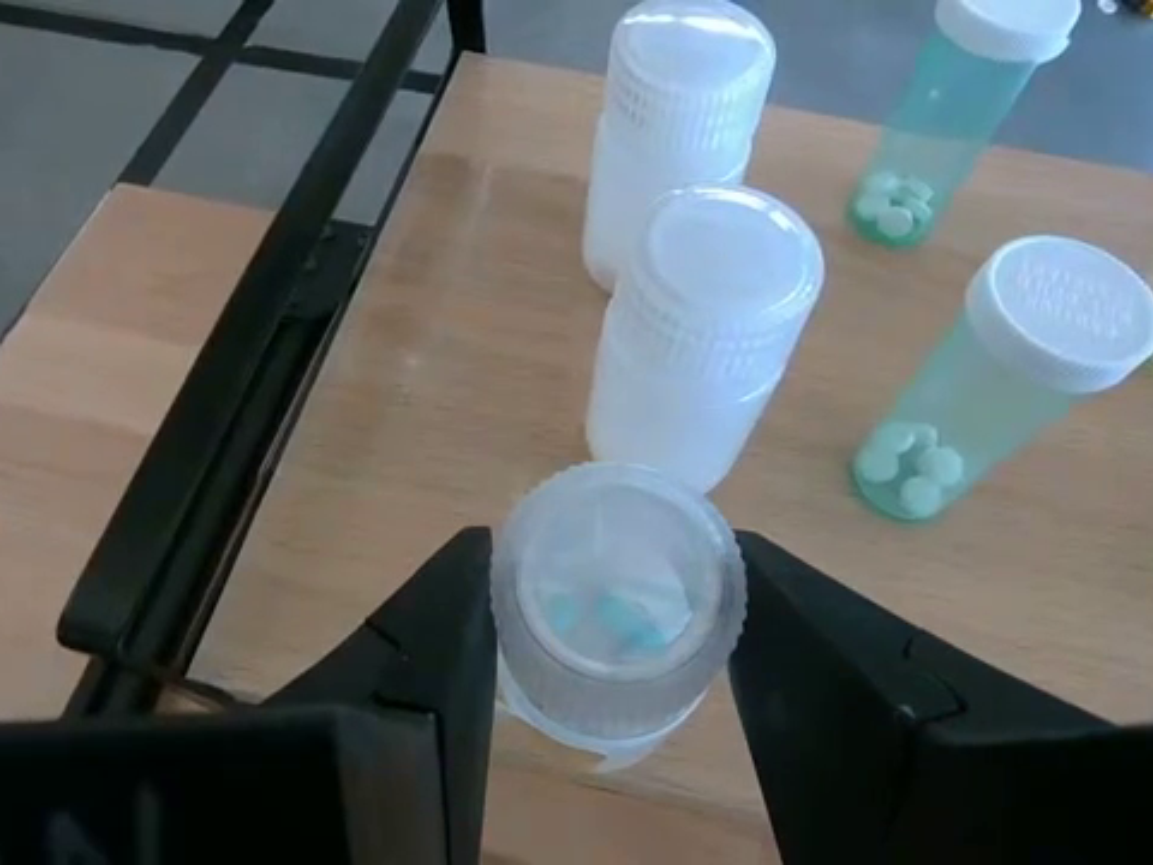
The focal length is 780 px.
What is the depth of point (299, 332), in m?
0.187
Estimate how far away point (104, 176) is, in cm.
157.8
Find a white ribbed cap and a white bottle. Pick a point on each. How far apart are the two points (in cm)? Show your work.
White ribbed cap: pixel (1062, 313), depth ≈ 11.7 cm
White bottle: pixel (719, 279), depth ≈ 11.8 cm
Gap in the image plane ≈ 5.2 cm
Depth gap = 11.8 - 11.7 = 0.1 cm
Straight-line distance = sqrt(gap in the image plane^2 + depth gap^2) = sqrt(5.2^2 + 0.1^2) = 5.2 cm
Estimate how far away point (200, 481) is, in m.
0.126
